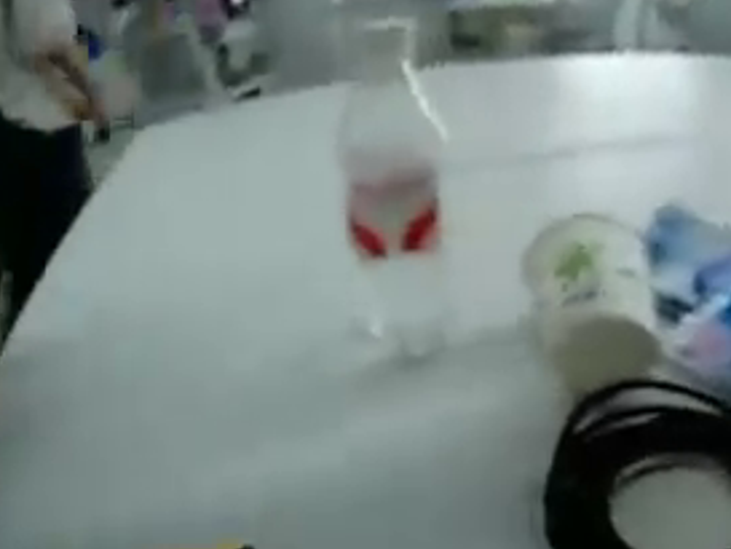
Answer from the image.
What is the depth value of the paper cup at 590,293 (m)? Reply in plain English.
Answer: Roughly 0.249 meters from the viewpoint.
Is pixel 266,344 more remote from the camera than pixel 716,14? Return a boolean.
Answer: False
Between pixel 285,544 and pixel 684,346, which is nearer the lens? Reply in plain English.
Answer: The closer one is pixel 285,544.
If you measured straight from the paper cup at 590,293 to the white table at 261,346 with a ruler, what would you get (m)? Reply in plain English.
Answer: Looks like 0.202 meters.
